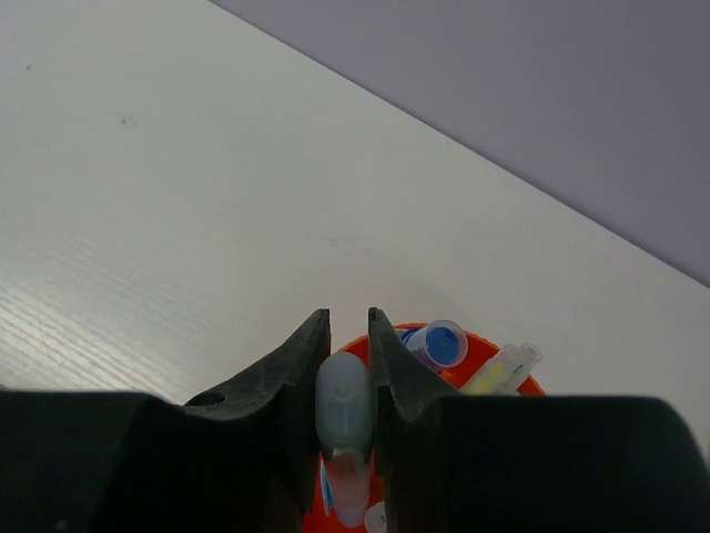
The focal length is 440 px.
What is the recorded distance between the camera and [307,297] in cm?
31.2

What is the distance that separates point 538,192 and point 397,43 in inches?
7.09

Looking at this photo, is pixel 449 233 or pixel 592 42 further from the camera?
pixel 449 233

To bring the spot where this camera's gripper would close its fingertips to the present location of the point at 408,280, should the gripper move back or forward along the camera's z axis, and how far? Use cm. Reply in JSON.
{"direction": "forward", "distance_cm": 18.6}

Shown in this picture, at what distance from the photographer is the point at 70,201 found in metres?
0.297

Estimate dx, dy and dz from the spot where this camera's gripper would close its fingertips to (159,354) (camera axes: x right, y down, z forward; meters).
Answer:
(-0.125, 0.039, 0.127)

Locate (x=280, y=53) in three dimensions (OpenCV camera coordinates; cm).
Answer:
(-7.5, -18.6, 38.4)

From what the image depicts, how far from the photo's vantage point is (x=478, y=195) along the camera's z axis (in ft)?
1.246

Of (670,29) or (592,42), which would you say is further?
(592,42)

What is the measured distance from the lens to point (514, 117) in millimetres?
350

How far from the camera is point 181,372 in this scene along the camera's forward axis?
0.275 metres

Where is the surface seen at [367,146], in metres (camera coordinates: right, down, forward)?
(0.002, -0.100, 0.371)

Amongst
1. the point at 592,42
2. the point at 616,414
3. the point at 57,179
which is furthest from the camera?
the point at 57,179

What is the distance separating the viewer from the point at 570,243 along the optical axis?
385 mm

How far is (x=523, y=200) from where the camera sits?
0.389 metres

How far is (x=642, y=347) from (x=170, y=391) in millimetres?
369

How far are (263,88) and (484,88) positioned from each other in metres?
0.182

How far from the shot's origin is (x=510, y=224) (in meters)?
0.377

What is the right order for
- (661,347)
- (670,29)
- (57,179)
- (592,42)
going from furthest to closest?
1. (661,347)
2. (57,179)
3. (592,42)
4. (670,29)

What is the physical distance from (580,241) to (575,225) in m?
0.015

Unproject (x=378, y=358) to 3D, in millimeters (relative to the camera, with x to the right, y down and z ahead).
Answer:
(3, 21, 98)

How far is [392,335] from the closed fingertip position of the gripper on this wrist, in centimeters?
3.7

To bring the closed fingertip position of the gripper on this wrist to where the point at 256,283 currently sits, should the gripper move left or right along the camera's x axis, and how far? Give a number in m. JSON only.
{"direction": "left", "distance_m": 0.070}

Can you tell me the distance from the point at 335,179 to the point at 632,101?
8.65 inches

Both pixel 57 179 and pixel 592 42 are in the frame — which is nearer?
pixel 592 42

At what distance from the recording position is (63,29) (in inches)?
13.50

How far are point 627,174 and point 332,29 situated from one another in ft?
0.878
